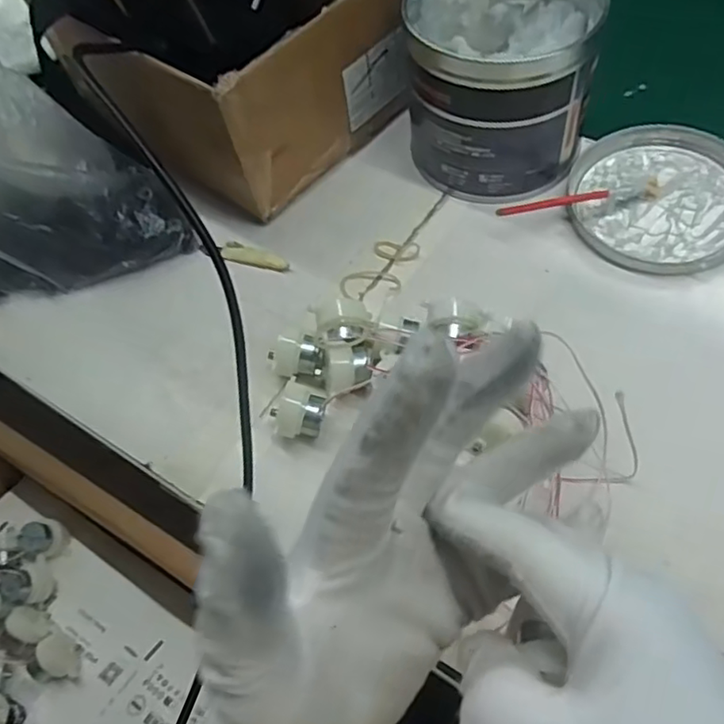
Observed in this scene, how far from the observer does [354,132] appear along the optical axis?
495 mm

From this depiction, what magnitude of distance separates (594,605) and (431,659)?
0.072 metres

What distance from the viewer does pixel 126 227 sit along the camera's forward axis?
0.445m

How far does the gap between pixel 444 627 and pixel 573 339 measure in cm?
23.9

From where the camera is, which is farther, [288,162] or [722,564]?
[288,162]

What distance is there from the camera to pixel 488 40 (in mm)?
490

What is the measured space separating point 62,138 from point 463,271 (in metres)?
0.271

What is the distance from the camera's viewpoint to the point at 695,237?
0.413m

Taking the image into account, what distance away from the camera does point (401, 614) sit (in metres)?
0.190

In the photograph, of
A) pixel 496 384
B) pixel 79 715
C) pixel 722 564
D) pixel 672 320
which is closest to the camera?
pixel 496 384

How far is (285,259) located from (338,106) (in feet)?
0.378

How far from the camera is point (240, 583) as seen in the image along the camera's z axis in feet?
0.421

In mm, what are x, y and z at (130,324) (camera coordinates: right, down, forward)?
(-157, -23, 444)

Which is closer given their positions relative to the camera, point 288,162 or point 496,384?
point 496,384

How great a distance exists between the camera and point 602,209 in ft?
1.437

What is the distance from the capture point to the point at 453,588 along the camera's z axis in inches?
8.02

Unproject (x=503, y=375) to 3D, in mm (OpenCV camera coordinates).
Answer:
(41, 4, 169)

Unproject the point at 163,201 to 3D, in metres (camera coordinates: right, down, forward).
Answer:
(-0.134, -0.108, 0.455)

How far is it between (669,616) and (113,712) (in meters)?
0.429

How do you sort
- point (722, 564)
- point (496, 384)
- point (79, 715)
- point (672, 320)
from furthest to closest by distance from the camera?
1. point (79, 715)
2. point (672, 320)
3. point (722, 564)
4. point (496, 384)

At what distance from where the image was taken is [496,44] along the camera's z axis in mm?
490

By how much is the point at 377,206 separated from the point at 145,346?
0.626 ft

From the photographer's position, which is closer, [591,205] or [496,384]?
[496,384]
